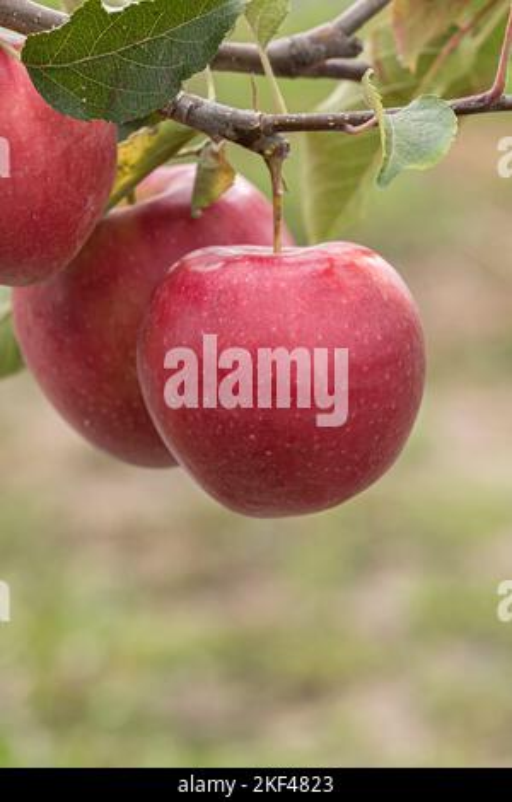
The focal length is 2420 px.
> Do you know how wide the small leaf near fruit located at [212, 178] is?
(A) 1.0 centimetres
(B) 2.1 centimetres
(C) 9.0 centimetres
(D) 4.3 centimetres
A
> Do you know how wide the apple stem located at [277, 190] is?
0.3 centimetres
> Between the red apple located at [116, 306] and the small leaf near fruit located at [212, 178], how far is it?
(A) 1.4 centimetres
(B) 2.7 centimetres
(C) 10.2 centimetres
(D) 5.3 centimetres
D
